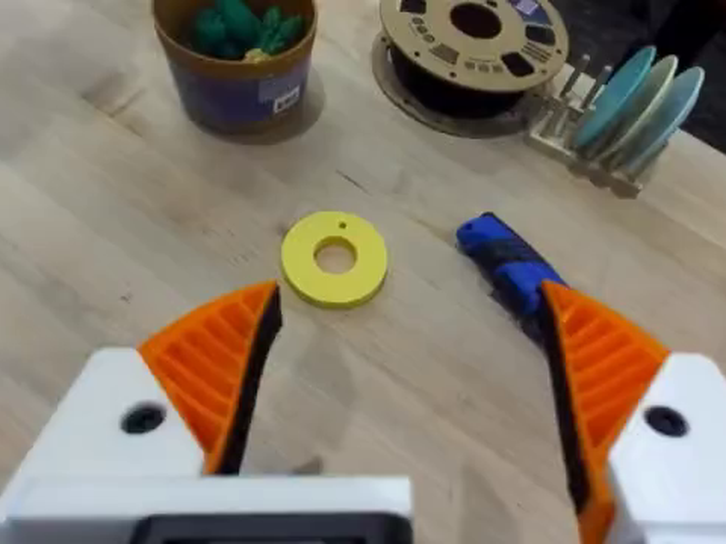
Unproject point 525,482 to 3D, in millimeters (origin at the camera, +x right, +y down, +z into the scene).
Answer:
(123, 160, 416)

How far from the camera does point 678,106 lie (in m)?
0.475

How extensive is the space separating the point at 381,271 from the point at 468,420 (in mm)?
140

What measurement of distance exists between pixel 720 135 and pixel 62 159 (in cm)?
223.1

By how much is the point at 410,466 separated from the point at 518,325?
15.4cm

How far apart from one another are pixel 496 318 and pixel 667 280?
18.7 centimetres

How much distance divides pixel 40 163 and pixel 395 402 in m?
0.368

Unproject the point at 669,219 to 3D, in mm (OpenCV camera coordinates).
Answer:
(319, -54, 560)

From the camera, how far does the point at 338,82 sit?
1.925 ft

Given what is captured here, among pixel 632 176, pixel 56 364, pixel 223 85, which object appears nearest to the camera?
pixel 56 364

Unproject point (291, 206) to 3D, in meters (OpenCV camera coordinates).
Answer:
(-0.065, -0.060, 0.505)

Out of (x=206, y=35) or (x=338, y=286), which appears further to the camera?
(x=206, y=35)

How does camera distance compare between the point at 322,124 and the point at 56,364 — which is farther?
the point at 322,124

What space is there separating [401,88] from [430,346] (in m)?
0.291

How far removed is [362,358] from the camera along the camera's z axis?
0.446 meters

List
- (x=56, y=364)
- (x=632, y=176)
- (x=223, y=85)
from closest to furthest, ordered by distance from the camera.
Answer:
(x=56, y=364), (x=223, y=85), (x=632, y=176)

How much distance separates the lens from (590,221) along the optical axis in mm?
544

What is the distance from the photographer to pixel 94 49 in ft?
1.842

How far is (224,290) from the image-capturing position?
1.500 feet

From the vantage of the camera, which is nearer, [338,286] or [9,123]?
[338,286]

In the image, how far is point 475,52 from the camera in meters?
0.538

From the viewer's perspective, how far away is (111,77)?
54.8cm

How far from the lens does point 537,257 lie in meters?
0.471
